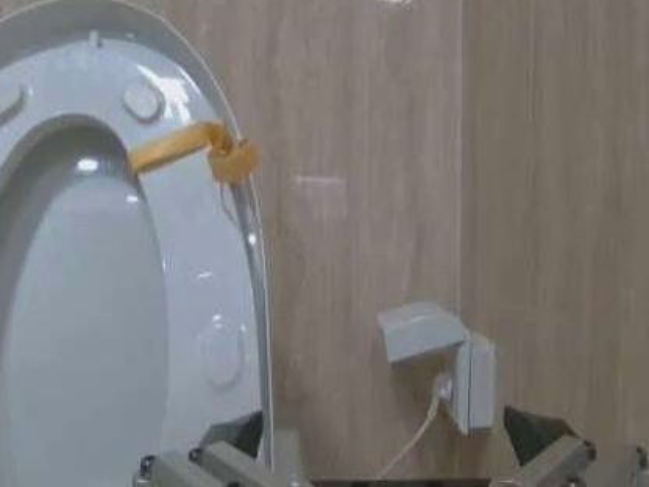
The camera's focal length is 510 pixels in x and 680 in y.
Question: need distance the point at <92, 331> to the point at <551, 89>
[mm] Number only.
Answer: 536

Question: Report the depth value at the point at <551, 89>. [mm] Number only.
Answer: 575

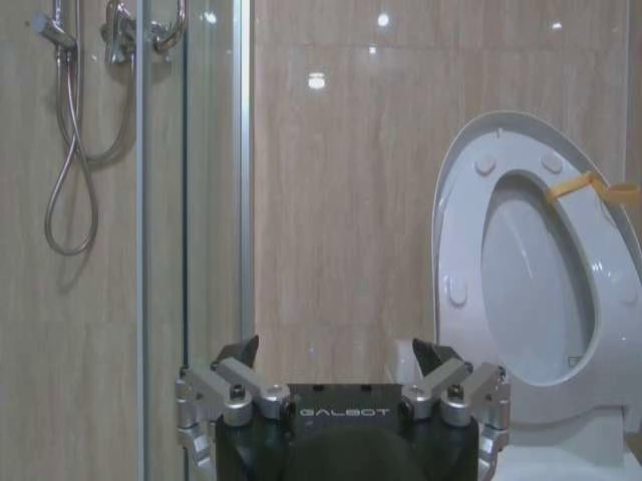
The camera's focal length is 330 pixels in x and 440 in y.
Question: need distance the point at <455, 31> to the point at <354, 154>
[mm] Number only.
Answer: 400

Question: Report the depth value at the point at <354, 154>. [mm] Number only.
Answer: 896

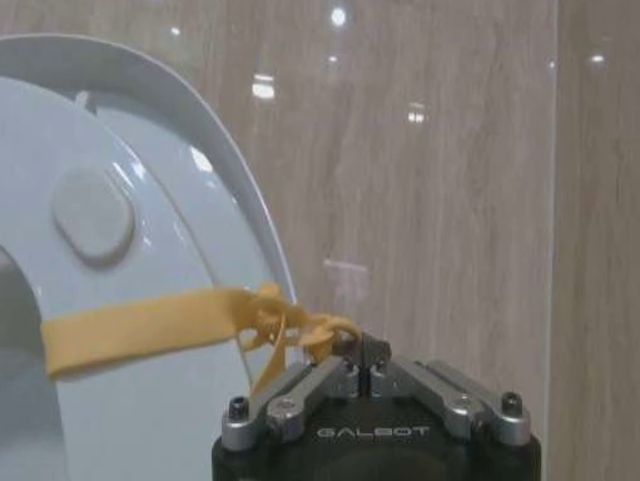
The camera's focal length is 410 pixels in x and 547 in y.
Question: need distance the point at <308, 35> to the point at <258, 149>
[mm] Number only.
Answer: 138

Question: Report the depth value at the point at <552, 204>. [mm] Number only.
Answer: 532

